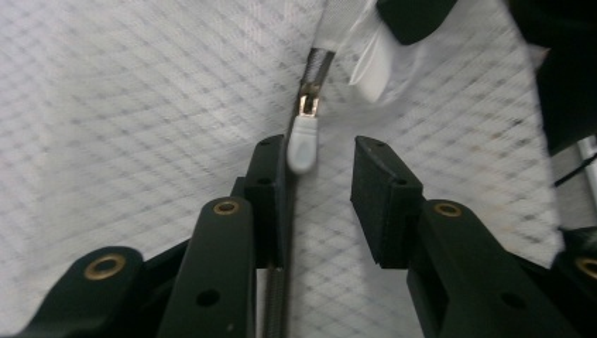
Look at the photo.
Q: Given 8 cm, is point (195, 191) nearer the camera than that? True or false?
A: False
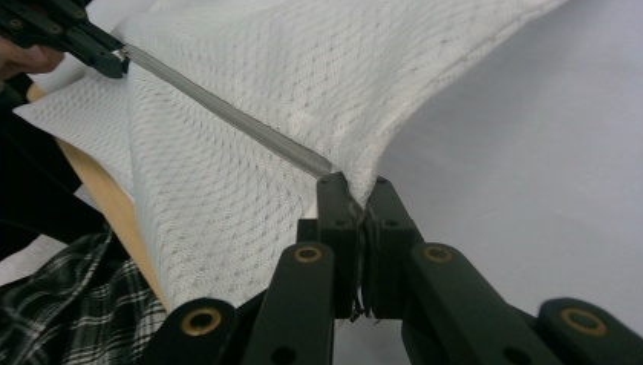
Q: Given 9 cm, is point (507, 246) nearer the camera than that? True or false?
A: False
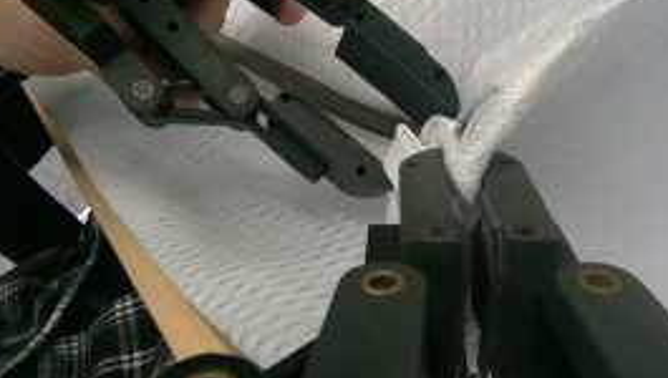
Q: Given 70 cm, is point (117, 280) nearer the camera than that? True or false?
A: True
